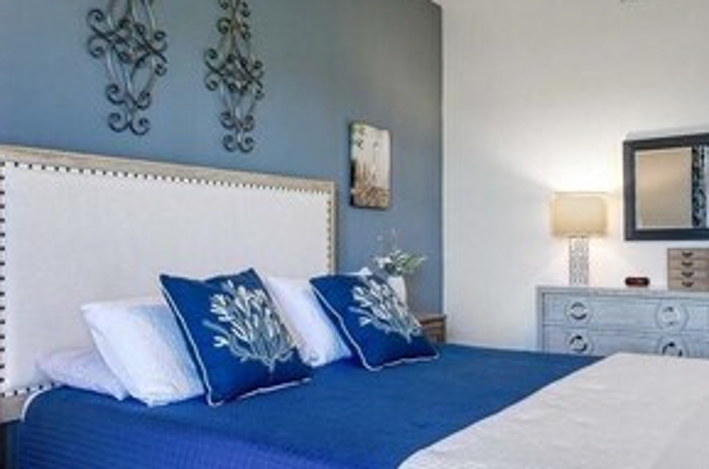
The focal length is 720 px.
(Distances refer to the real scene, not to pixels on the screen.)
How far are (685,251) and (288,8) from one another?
109 inches

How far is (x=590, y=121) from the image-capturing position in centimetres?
493

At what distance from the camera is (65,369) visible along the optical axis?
241 centimetres

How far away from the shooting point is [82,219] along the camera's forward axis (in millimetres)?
2677

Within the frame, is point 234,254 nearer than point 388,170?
Yes

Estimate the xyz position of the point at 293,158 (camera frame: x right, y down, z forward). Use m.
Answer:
(-0.36, -0.43, 4.02)

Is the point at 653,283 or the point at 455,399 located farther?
the point at 653,283

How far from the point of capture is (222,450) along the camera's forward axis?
1843 millimetres

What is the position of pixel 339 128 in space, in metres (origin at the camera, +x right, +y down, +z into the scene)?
(-0.11, -0.65, 4.38)

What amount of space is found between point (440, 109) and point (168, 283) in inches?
139

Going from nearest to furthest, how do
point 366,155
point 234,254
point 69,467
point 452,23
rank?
1. point 69,467
2. point 234,254
3. point 366,155
4. point 452,23

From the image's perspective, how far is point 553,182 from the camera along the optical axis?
5.07m

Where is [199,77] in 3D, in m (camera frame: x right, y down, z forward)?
(-0.75, -0.75, 3.37)

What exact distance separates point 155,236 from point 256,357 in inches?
34.6

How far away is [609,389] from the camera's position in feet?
7.81

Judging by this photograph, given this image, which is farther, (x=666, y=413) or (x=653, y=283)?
(x=653, y=283)

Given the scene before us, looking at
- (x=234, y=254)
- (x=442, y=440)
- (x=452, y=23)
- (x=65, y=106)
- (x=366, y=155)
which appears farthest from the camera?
(x=452, y=23)

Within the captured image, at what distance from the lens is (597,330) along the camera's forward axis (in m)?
4.52

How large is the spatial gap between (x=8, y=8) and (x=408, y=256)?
286 cm

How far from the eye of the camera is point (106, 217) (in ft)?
9.10

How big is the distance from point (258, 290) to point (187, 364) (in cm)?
44

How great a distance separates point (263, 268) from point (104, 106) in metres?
1.14

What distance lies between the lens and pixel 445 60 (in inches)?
217
